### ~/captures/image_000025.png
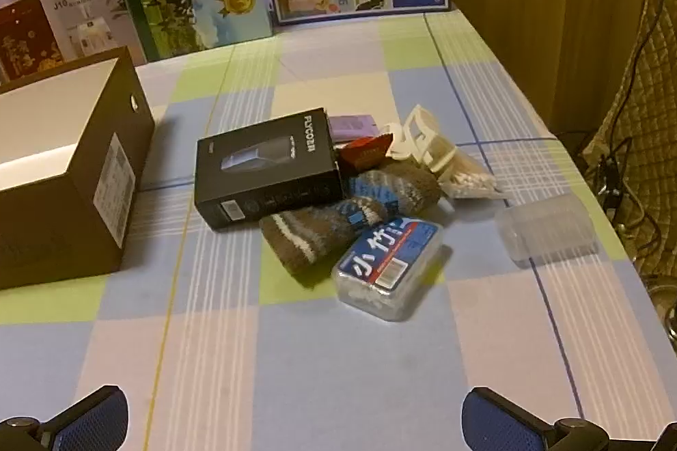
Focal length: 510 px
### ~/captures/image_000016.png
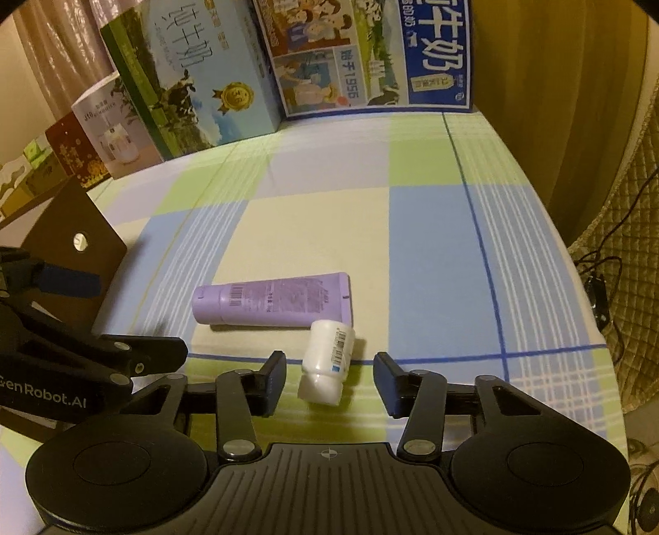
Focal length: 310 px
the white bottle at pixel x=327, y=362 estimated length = 0.05 m.
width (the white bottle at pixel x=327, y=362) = 0.03 m.
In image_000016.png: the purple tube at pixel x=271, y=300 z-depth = 0.20 m.
